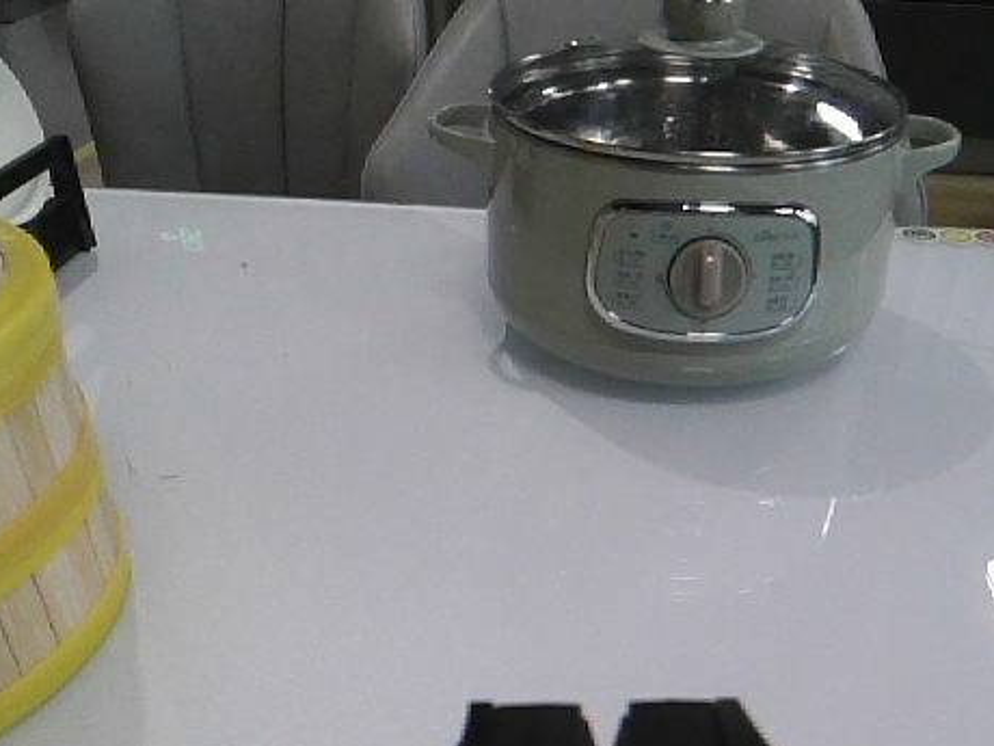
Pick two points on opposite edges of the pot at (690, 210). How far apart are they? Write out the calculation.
Physical size ≈ 18.0 cm
Edge pixels: (692, 50), (701, 382)
Size in the image = √((701 − 692)² + (382 − 50)²) = 332 px
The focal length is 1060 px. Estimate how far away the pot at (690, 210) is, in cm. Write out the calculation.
Distance from the camera = focal length × physical size ÷ size in the image = 1060 × 18.0 ÷ 332 = 57.5 cm
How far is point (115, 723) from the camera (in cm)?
40.1
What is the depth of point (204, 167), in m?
1.488
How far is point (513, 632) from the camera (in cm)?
44.0
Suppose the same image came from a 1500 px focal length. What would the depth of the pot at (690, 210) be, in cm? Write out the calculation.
Distance from the camera = focal length × physical size ÷ size in the image = 1500 × 18.0 ÷ 332 = 81.3 cm
